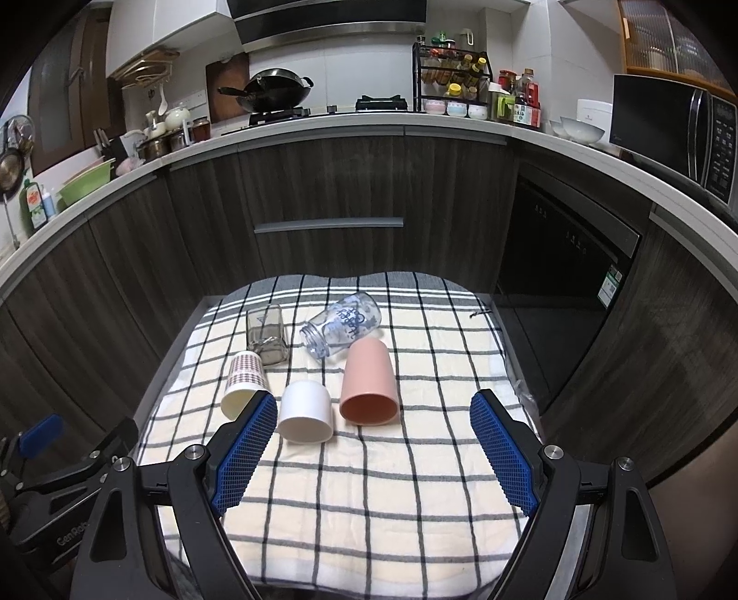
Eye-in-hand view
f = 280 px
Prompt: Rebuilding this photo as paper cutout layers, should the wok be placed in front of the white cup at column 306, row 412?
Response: no

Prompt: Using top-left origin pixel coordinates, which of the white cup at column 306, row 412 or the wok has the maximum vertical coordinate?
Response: the white cup

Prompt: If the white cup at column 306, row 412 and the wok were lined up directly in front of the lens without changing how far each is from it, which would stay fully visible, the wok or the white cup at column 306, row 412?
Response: the white cup

